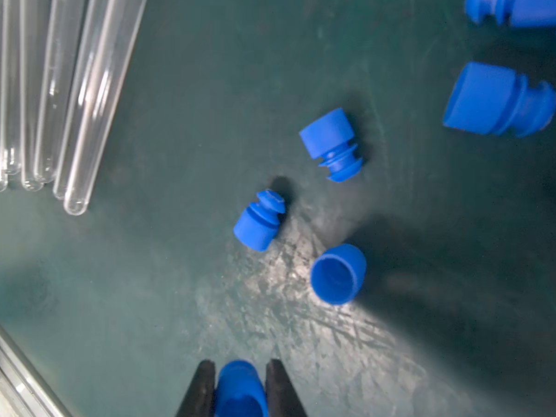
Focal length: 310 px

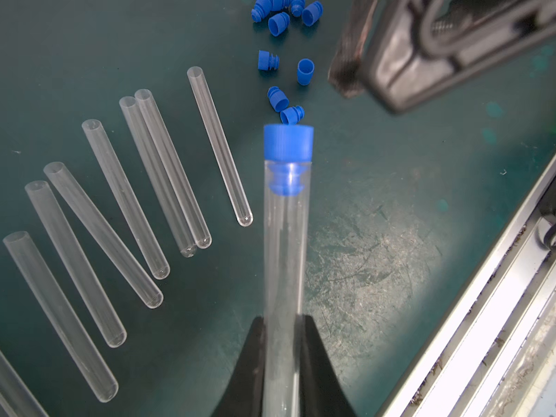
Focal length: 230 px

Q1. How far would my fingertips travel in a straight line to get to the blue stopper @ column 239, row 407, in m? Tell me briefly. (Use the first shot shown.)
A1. Estimated at 0.013 m.

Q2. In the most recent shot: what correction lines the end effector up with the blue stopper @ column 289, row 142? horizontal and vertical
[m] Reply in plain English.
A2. 0.002 m to the right and 0.071 m up to line up with the blue stopper @ column 289, row 142.

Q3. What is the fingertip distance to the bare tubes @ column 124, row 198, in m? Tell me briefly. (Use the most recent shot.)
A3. Approximately 0.187 m.

